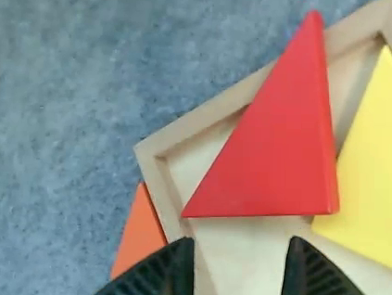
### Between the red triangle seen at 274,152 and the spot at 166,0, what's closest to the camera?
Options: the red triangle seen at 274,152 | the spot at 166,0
the red triangle seen at 274,152

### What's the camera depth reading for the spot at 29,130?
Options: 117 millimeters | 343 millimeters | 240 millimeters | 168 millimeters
240 millimeters

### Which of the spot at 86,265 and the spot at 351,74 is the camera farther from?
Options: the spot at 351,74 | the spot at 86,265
the spot at 86,265

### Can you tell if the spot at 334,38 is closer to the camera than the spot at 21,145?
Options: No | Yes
Yes

